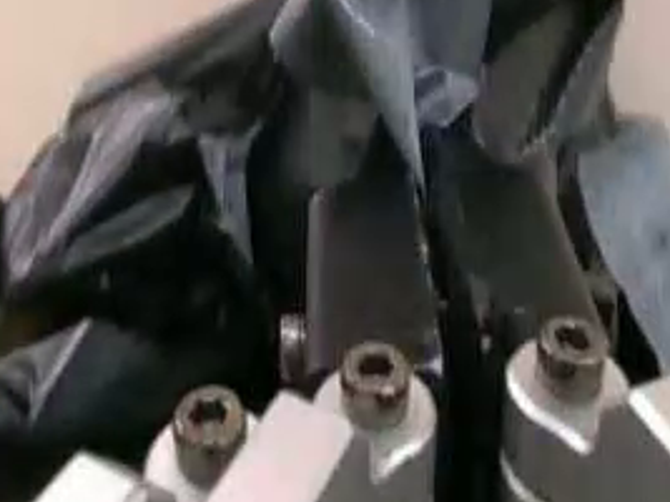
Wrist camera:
Roughly how far is pixel (x=347, y=48) from pixel (x=455, y=189) in the actual scene, in cm? Tell me briefly.
About 2.5 centimetres apart.
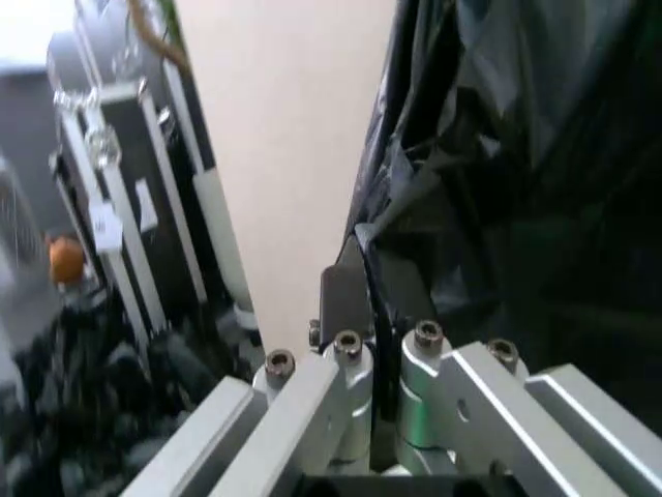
Roughly how far is pixel (x=171, y=213) from pixel (x=114, y=353) in the actual scene, in cm? Tell me briefly.
About 35.4 centimetres apart.
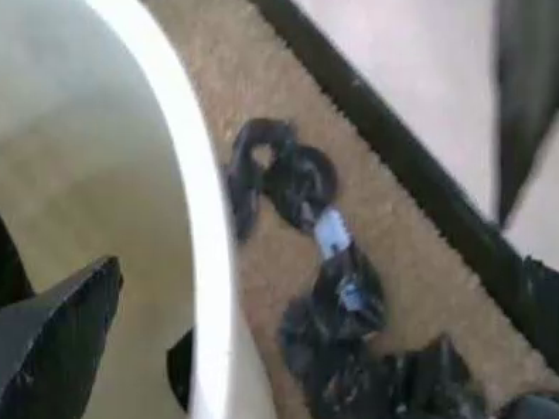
Roughly how far is pixel (x=408, y=98) from pixel (x=459, y=409) in the actual scene, in cm? Tell me briefly.
About 18.5 centimetres apart.
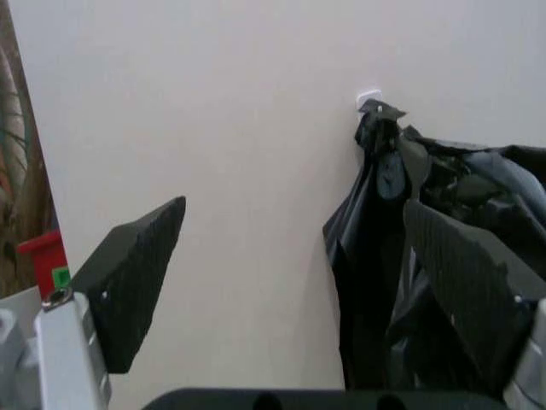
Roughly how far is pixel (x=241, y=131) from pixel (x=366, y=35) in the actual scene, in cm? Tell me briefly.
About 27.5 centimetres apart.
